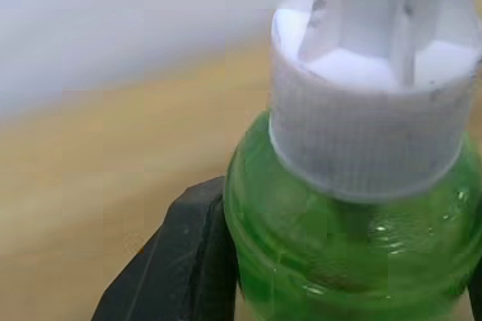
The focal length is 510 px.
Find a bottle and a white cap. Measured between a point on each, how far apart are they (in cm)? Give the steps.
Bottle: pixel (359, 212), depth ≈ 6.2 cm
White cap: pixel (378, 36), depth ≈ 5.4 cm
Offset across the image ≈ 2.0 cm
Depth offset = 6.2 − 5.4 = 0.8 cm
Total distance = √(offset across the image² + depth offset²) = √(2.0² + 0.8²) = 2.2 cm
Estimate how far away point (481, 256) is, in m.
0.08
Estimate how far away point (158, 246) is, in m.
0.07
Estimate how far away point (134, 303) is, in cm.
6.2
